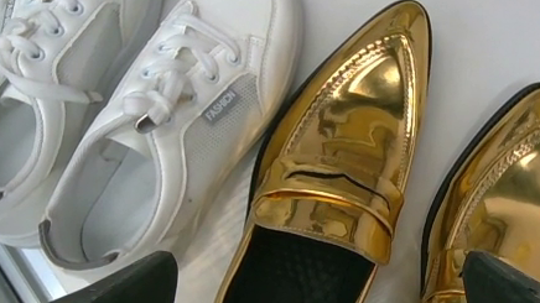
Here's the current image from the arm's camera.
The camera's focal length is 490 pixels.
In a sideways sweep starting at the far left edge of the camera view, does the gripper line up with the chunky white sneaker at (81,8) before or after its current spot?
Before
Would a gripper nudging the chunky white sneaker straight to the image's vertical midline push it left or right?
Right
